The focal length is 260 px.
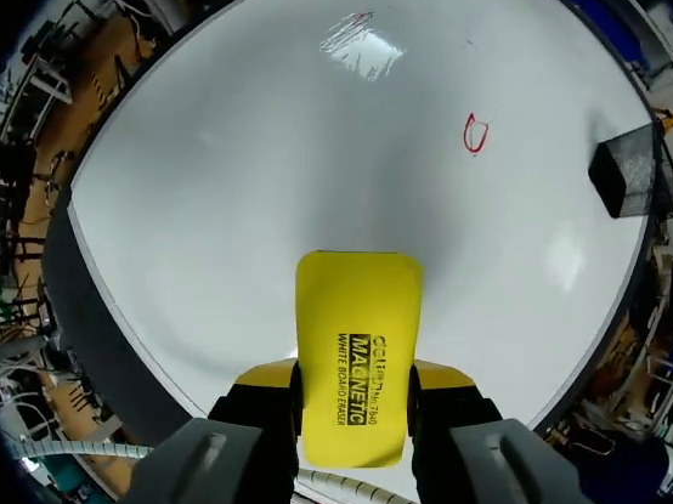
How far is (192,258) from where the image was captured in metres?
0.177

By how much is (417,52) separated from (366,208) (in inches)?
6.11

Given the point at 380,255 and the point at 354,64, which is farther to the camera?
the point at 354,64

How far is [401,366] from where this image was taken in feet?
0.278

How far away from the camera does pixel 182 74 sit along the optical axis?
17.8 cm

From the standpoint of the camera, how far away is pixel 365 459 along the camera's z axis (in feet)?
0.272

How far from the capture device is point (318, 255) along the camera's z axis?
8.9 centimetres

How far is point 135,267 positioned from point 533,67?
1.491 ft

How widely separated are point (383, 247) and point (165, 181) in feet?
0.613

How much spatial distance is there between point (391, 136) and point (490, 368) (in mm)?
201

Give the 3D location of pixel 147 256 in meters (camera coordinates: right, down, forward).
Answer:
(-0.165, 0.004, 0.179)

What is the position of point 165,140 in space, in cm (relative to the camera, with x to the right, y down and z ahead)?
(-15.6, -10.0, 17.8)

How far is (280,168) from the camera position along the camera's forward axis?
174 millimetres

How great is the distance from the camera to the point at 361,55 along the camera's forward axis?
0.170 metres

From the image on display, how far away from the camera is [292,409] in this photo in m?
0.068

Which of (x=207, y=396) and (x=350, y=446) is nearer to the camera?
(x=350, y=446)
